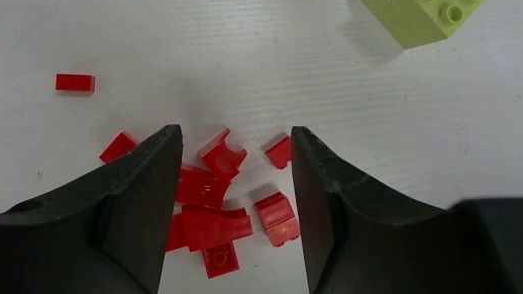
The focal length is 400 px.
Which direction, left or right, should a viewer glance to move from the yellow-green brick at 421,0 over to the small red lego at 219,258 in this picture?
Left.
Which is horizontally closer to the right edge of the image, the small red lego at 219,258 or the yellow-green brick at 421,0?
The yellow-green brick.
